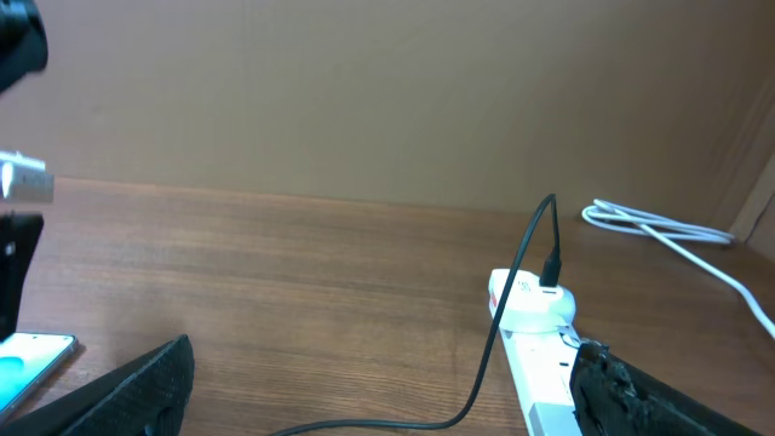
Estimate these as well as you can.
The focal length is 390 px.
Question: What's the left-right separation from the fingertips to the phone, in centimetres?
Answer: left 27.9

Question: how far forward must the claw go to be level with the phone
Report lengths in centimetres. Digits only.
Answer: 16.3

